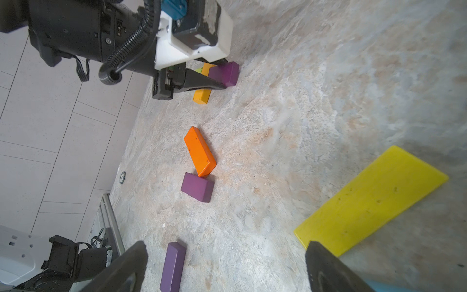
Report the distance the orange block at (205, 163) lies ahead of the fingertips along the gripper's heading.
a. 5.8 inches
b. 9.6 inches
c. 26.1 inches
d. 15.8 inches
a.
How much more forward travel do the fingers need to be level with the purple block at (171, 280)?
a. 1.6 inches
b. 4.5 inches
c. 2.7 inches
c.
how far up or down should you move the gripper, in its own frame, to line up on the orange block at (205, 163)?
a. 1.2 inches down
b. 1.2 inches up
a.
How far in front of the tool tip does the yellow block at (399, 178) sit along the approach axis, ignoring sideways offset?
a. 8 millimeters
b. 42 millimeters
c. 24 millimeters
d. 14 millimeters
c.
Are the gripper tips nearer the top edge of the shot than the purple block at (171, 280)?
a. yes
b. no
a.
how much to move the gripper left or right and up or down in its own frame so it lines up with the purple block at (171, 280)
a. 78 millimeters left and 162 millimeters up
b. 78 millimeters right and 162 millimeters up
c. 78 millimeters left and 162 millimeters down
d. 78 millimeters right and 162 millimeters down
c.
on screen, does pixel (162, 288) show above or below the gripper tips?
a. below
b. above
a.
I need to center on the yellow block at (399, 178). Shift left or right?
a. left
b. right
b.
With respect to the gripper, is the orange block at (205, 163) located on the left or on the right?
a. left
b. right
a.
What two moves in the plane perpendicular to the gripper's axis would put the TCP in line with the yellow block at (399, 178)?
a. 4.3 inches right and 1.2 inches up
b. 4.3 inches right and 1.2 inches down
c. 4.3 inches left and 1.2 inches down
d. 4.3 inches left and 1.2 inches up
a.
